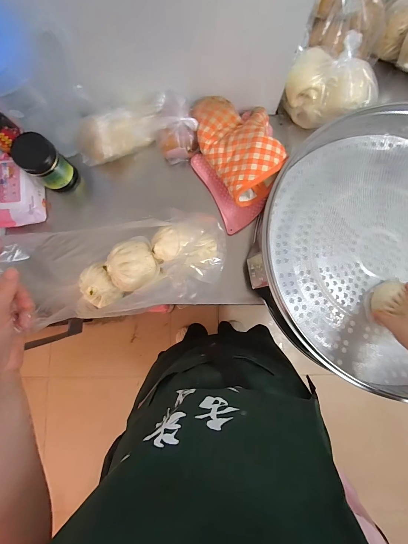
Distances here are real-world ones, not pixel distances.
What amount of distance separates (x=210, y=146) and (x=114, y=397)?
1.220 m

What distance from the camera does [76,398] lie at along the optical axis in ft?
4.127

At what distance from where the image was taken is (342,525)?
0.157m

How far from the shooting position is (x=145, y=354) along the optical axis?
1.304 meters

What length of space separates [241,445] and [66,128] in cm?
63.3

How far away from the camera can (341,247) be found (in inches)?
21.19

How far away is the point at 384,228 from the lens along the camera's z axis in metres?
0.538

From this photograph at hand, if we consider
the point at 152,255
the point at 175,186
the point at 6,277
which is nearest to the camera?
the point at 6,277

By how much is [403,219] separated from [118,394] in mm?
1301

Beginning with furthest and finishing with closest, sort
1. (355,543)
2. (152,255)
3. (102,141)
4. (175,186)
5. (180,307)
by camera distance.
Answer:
(180,307), (175,186), (102,141), (152,255), (355,543)

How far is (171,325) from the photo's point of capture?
1323 mm

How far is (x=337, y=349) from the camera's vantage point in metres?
0.506

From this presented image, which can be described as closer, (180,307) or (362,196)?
(362,196)

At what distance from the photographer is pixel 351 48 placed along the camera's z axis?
46.2 cm

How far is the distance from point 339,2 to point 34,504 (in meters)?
0.885

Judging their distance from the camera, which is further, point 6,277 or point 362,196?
point 362,196

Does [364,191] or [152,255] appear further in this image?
[364,191]

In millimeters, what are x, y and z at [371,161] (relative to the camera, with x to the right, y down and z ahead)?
(353, -234, 554)

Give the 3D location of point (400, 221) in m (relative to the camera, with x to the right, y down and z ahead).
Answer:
(0.404, -0.104, 0.540)

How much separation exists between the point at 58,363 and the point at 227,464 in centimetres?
133.8

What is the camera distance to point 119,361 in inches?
50.94

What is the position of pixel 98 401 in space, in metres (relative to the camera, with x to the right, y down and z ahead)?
(-0.509, 0.623, 1.264)

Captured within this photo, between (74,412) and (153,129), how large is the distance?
4.274ft
